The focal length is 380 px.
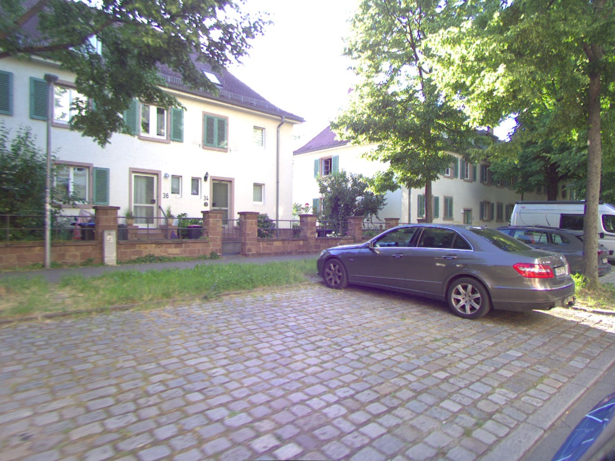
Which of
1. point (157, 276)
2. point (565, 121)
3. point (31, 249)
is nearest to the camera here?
point (157, 276)

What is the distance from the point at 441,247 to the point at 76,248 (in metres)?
9.08

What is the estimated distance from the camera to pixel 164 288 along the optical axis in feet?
22.1

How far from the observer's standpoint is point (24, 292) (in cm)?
595

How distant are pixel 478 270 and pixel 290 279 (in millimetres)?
3886

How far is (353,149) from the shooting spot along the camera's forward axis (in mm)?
25417

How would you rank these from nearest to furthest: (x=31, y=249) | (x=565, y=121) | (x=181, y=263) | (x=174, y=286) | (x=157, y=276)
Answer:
(x=174, y=286)
(x=157, y=276)
(x=565, y=121)
(x=31, y=249)
(x=181, y=263)

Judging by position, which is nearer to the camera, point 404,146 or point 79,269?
point 79,269

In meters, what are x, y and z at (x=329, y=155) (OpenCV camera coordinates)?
(1.55, -5.11, 27.19)

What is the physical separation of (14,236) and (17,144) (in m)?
2.46

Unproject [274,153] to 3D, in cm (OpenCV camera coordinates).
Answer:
(-170, -375, 1935)

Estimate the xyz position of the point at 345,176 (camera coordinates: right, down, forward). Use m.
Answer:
(2.14, -2.93, 21.61)

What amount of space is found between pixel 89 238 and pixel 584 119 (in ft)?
42.9

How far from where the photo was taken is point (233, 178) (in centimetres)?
1771

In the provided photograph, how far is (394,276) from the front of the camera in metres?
7.16

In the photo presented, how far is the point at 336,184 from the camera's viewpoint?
861 inches

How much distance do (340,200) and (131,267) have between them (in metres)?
13.8

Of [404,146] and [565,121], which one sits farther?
[404,146]

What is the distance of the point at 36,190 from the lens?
9859 mm

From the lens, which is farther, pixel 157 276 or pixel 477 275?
pixel 157 276

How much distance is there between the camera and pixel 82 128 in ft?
27.8

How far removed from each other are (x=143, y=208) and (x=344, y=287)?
34.3 feet

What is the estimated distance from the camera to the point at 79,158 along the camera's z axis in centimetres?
1339
